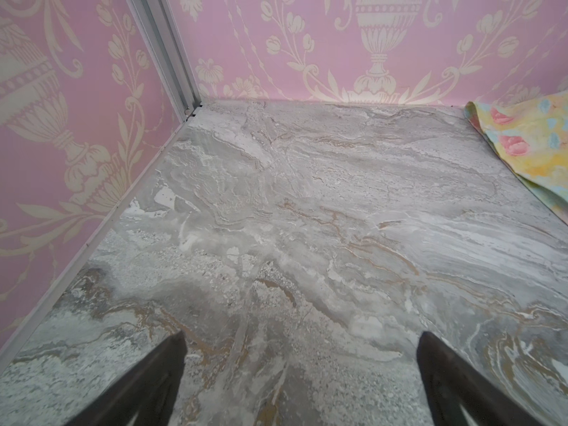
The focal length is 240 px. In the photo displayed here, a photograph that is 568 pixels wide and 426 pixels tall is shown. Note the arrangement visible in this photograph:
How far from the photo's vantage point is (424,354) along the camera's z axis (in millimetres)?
88

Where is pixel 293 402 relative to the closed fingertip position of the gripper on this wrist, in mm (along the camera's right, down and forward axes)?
(0, 61, 56)

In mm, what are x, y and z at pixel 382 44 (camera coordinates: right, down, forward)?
(141, -223, 326)

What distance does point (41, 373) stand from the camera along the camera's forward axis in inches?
7.03

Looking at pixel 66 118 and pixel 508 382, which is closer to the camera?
pixel 508 382

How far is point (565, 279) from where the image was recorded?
0.17 m

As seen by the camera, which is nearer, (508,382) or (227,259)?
(508,382)

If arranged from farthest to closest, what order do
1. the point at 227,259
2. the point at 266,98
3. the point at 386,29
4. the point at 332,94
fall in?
1. the point at 266,98
2. the point at 332,94
3. the point at 386,29
4. the point at 227,259

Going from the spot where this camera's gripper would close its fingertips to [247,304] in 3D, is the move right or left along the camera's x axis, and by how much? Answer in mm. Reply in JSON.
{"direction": "left", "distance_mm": 34}

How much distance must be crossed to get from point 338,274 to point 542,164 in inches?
9.93

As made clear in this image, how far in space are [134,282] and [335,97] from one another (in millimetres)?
366

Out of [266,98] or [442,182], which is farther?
[266,98]

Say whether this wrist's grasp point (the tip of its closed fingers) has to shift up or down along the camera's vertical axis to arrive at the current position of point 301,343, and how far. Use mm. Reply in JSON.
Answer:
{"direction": "down", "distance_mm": 37}

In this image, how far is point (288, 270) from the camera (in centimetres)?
20.4

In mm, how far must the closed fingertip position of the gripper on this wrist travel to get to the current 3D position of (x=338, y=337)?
88

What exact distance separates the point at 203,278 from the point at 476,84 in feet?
1.44

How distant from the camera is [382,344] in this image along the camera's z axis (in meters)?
0.16

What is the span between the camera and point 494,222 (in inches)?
8.20

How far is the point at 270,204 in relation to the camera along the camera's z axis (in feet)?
0.83

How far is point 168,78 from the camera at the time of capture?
0.40m

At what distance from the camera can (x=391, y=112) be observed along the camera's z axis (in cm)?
33.5

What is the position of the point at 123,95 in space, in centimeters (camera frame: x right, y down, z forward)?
(-21.5, -14.9, 33.8)

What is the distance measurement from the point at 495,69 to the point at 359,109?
7.67 inches

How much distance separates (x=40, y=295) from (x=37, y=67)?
21.3cm

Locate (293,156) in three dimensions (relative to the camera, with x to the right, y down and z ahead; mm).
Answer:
(13, -66, 296)

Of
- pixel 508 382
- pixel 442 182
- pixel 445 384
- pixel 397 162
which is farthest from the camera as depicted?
pixel 397 162

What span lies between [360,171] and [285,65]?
22.2 centimetres
